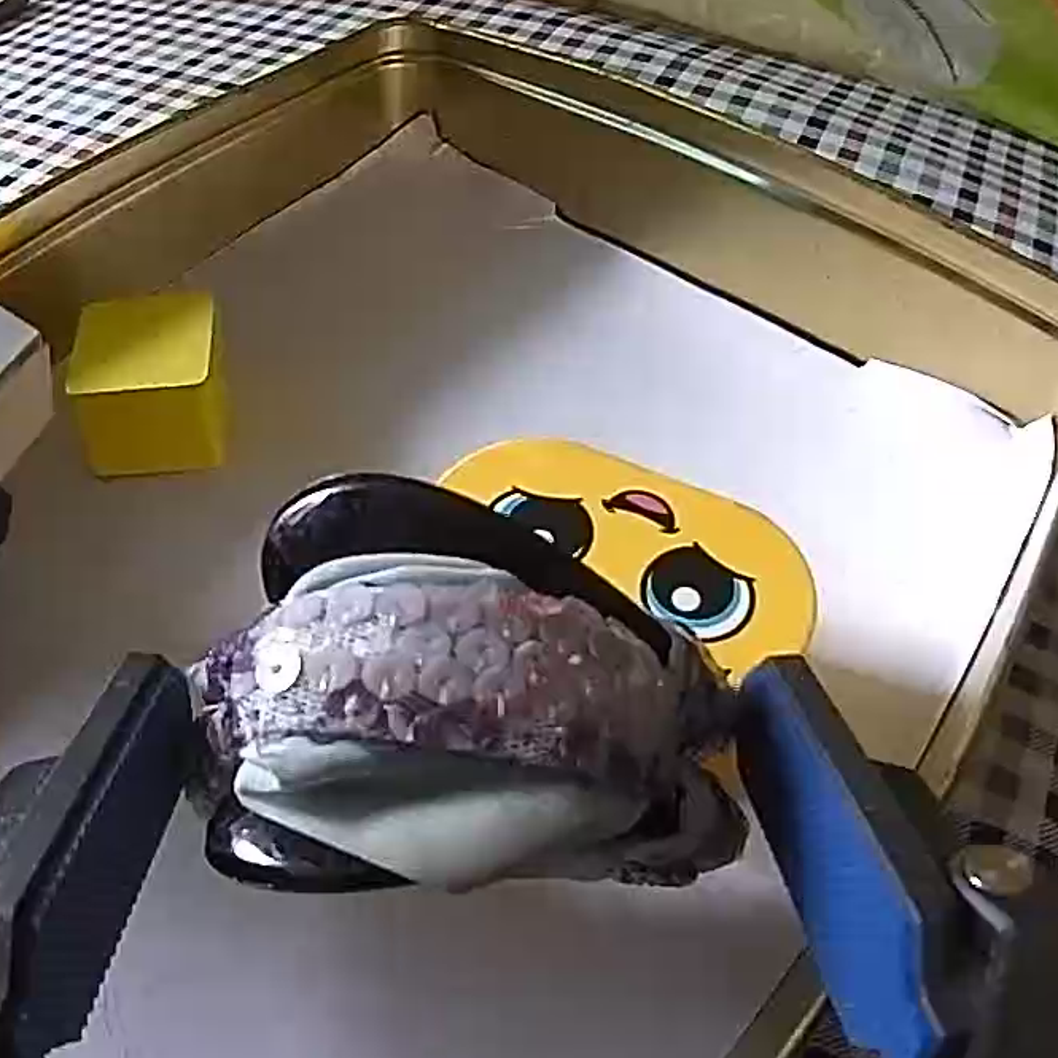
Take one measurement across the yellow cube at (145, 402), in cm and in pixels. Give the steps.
Physical span: about 3.8 cm
Opposite edges: (134, 296), (154, 476)
Span in pixels = sqrt((154 - 134)^2 + (476 - 296)^2) = 181 px
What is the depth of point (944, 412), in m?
0.20
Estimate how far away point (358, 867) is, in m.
0.09
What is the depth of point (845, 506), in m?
0.19
